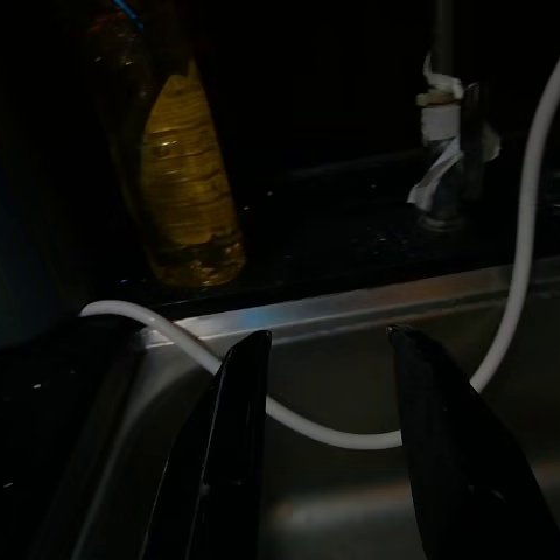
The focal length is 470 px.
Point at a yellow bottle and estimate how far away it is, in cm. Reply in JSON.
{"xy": [182, 203], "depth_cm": 35.5}
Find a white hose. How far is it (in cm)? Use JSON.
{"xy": [494, 358], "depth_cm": 33.5}
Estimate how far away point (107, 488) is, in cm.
26.2
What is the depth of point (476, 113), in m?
0.288
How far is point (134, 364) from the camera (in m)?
0.335
